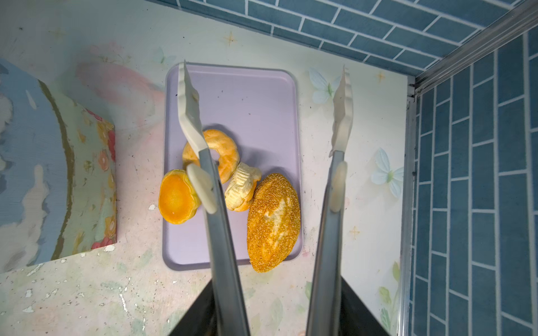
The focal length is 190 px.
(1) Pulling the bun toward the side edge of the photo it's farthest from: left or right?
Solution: right
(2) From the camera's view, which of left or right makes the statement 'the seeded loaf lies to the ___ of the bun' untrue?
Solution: left
